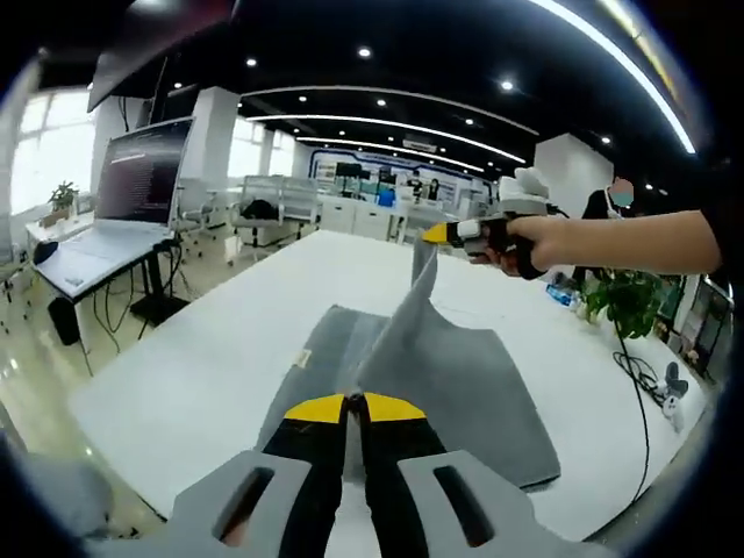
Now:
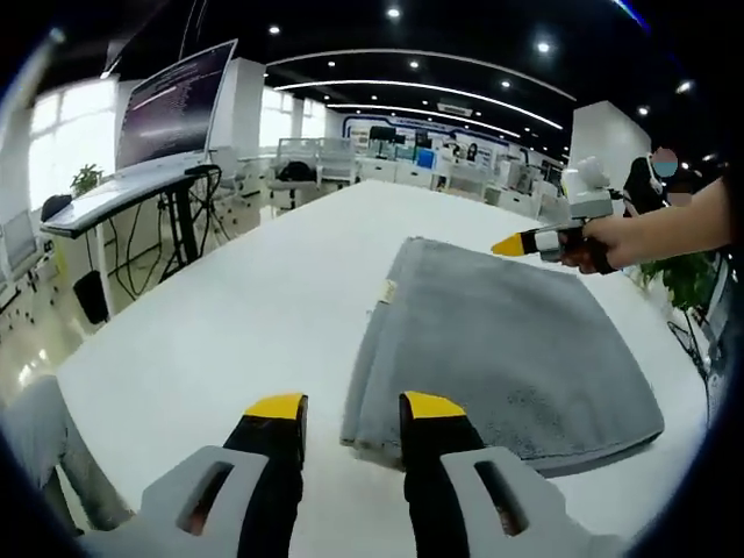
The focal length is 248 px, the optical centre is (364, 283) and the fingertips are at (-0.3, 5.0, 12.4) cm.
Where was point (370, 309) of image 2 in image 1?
[286, 372]
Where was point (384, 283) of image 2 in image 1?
[300, 350]
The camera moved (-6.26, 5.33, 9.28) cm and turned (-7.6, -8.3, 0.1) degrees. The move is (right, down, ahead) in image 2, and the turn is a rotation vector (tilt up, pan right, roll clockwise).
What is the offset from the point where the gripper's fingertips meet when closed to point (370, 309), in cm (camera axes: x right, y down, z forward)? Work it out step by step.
Same point in image 1: (286, 372)
Lens distortion: too large to triangulate
Depth by eye ≈ 23.6 cm
Right of the camera = (x - centre x) * depth / focal length = (370 - 364) * 23.6 / 248 = 0.6 cm
Down from the camera = (y - centre y) * depth / focal length = (309 - 283) * 23.6 / 248 = 2.5 cm
Offset = (right, down, depth) - fingertips = (0.6, 2.5, 23.6) - (-0.3, 5.0, 12.4) = (0.9, -2.5, 11.2) cm
Between the fingers? no
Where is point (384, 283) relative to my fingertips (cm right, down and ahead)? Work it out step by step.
Same point in image 1: (300, 350)
Lens distortion: small
Corrected for the turn = (300, 350) rotated by (7.6, 8.3, -0.1) degrees = (338, 315)
Shift in x = 338 - 384 = -46 px
Pixels from centre = 338 - 364 = -26 px
Depth = (focal length * move right - pixels from centre * move ahead) / shift = (248 * (-6.26) - (-26) * 9.28) / (-46) = (-1552.48 - (-241.28)) / (-46) = -1311.2 / (-46) = 28.5 cm
Right of the camera = (x - centre x) * depth / focal length = (384 - 364) * 28.5 / 248 = 2.3 cm
Down from the camera = (y - centre y) * depth / focal length = (283 - 283) * 28.5 / 248 = 0.0 cm
Offset = (right, down, depth) - fingertips = (2.3, 0.0, 28.5) - (-0.3, 5.0, 12.4) = (2.6, -5.0, 16.1) cm
Between the fingers? no
